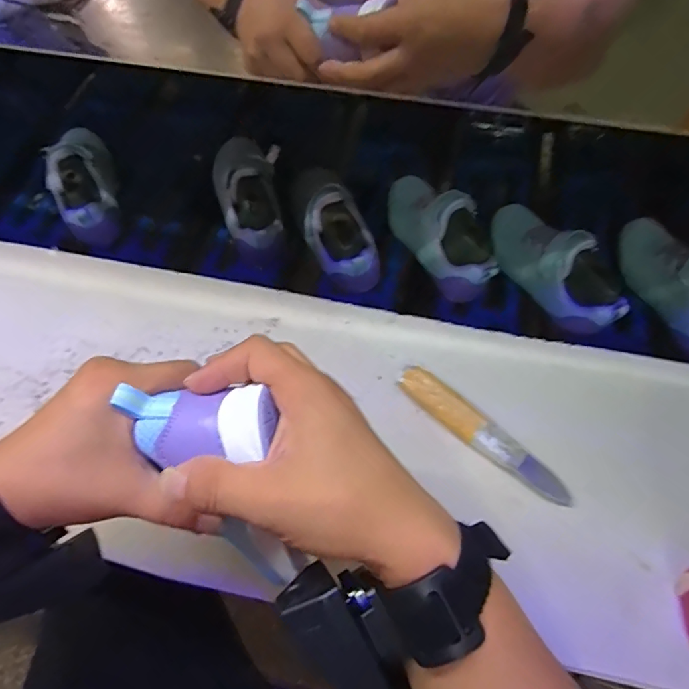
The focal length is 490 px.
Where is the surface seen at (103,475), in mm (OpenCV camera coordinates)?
(-125, 68, 256)

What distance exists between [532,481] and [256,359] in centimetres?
26.6

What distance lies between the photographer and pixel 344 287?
57.2 cm

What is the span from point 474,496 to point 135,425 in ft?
0.887

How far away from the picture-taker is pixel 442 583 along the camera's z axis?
21.2cm

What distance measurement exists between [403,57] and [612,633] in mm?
488

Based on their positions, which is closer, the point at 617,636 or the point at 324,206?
the point at 617,636

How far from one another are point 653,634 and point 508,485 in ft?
0.453

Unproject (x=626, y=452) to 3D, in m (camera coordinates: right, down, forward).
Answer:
(0.232, 0.089, 0.405)

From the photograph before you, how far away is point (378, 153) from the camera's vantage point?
662 millimetres

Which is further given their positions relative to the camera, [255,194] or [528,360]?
[255,194]

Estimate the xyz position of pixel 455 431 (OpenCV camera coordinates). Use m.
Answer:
(0.093, 0.074, 0.416)

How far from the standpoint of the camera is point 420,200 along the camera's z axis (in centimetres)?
59.1

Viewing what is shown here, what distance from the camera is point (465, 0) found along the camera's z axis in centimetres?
42.2

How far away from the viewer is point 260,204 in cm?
55.3

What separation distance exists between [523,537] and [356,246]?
0.316 meters

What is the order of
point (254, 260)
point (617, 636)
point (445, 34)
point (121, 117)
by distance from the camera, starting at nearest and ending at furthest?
1. point (617, 636)
2. point (445, 34)
3. point (254, 260)
4. point (121, 117)

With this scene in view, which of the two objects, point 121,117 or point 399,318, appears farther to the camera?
point 121,117

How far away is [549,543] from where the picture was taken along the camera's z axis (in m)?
0.387

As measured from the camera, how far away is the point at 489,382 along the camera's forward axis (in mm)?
456

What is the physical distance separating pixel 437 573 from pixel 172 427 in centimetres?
14.8

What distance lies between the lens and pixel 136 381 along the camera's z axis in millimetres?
271

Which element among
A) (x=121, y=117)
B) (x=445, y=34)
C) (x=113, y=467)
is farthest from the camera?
(x=121, y=117)
